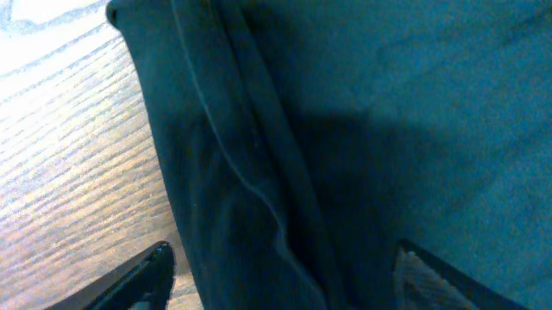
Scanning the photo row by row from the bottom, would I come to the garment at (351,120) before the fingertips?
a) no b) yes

a) no

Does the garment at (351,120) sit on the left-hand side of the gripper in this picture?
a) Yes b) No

b) No

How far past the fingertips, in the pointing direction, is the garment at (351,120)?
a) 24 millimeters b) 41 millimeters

b) 41 millimeters

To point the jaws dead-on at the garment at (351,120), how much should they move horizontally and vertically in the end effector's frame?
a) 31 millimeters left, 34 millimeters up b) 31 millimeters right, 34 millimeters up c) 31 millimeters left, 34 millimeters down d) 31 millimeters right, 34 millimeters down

b) 31 millimeters right, 34 millimeters up

